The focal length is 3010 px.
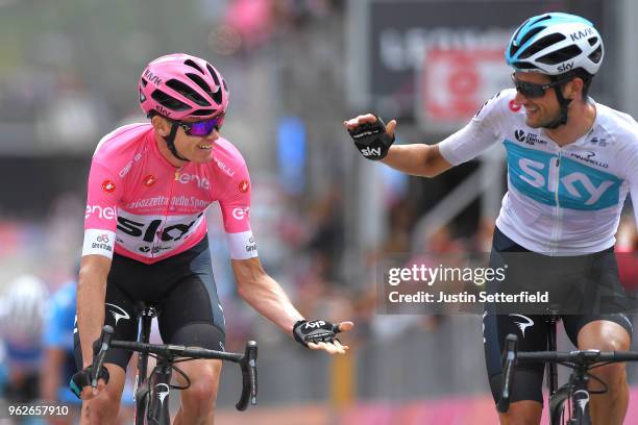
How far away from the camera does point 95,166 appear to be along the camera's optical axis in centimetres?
1551

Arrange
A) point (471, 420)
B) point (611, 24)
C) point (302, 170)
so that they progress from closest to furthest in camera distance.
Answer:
point (471, 420), point (611, 24), point (302, 170)

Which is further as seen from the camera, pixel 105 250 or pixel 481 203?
pixel 481 203

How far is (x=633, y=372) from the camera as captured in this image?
21.7 metres

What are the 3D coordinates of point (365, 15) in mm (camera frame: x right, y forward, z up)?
(521, 33844, 2218)

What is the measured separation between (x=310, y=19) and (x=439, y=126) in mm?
14477

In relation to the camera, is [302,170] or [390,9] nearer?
[390,9]

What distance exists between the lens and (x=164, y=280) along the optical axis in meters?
16.5

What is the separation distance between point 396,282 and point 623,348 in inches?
58.2

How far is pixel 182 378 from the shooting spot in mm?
15469

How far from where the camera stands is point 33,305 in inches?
1112

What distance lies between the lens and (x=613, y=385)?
586 inches

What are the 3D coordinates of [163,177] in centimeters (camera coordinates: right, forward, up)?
(-82, 1587, 18)

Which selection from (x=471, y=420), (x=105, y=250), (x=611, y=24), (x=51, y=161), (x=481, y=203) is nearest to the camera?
(x=105, y=250)

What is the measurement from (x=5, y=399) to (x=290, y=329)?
516 inches

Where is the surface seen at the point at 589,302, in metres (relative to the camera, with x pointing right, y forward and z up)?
(1.37, 15.28, -0.46)

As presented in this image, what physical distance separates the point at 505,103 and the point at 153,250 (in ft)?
7.17

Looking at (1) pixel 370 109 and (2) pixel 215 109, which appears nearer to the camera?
(2) pixel 215 109

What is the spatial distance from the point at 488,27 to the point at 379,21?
1.21m

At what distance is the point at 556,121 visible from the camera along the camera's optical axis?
1493 cm

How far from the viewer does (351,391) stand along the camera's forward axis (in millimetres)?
29984

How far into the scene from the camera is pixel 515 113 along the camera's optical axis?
15.5 meters

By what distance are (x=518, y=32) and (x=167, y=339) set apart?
2740 mm
